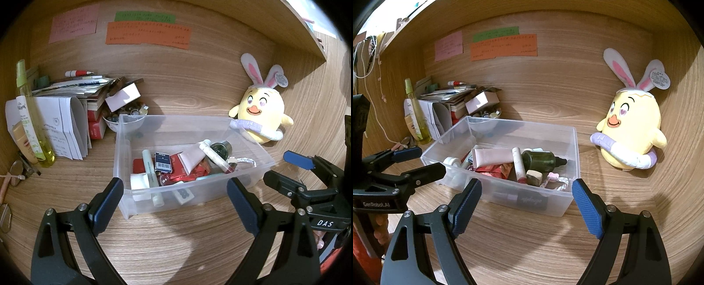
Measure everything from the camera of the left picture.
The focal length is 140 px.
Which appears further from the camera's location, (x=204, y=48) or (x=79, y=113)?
(x=204, y=48)

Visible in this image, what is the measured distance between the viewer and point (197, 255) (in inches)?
5.16

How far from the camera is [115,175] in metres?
0.129

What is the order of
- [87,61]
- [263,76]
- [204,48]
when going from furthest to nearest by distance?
1. [263,76]
2. [204,48]
3. [87,61]

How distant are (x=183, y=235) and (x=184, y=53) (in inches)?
15.13

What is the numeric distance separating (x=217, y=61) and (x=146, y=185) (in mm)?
361

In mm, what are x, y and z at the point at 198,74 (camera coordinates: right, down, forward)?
(64, -186, 339)

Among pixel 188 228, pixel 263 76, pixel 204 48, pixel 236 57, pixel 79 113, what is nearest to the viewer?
pixel 188 228

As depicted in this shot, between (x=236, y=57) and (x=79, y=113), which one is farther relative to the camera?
(x=236, y=57)

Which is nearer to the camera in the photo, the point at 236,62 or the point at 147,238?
the point at 147,238

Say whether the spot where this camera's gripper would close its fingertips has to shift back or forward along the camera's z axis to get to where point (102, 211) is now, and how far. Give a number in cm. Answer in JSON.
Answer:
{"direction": "back", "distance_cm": 6.7}

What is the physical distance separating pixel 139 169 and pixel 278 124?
1.232 ft

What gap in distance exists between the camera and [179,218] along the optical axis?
0.580 ft

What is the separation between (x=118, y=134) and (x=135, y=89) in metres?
0.123

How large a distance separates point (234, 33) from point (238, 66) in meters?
0.110

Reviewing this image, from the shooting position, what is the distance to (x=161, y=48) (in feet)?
0.898

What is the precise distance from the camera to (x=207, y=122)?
0.298 metres

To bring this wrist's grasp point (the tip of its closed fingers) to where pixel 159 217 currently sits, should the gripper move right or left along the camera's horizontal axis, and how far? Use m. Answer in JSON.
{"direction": "left", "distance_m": 0.023}

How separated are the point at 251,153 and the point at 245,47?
32.5cm

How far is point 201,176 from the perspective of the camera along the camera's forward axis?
0.220 m

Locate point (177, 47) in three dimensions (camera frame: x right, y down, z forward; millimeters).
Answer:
(6, -237, 279)

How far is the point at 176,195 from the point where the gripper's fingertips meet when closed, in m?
0.034

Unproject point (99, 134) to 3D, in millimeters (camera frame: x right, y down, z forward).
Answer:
(-163, -16, 259)

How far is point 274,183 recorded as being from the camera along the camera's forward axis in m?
0.111

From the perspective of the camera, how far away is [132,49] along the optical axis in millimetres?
258

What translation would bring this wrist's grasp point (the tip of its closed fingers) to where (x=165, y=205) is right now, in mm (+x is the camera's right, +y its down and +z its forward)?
(-13, 50, 35)

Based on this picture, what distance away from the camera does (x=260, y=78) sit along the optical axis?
326mm
